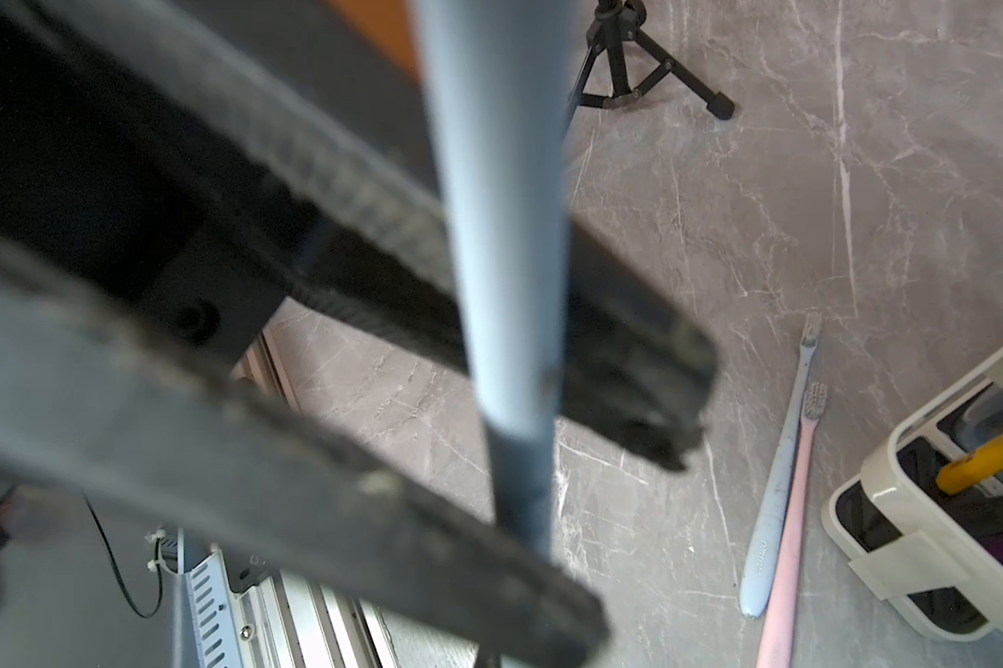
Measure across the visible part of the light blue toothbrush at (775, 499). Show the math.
True size: about 18.4 cm
Endpoints: (748, 616), (820, 315)
Size in the image = sqrt((820 - 748)^2 + (616 - 315)^2) = 309 px
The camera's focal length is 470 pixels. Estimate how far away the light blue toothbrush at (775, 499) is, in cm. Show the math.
Depth = focal length * true size / size in the image = 470 * 18.4 / 309 = 28.0 cm
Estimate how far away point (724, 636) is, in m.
0.265
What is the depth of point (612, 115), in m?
0.464
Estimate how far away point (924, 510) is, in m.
0.166
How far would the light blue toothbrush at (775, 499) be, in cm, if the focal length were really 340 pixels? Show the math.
Depth = focal length * true size / size in the image = 340 * 18.4 / 309 = 20.2 cm
